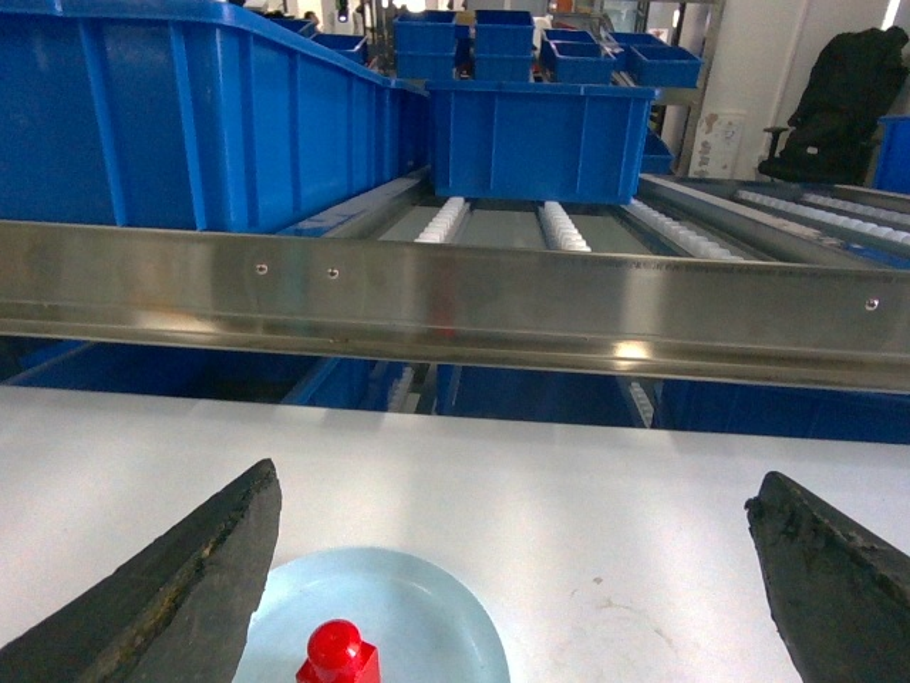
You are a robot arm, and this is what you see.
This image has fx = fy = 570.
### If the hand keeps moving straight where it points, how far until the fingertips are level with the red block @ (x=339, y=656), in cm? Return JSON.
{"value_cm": 8.5}

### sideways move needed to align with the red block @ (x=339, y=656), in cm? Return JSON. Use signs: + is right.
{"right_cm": -7.1}

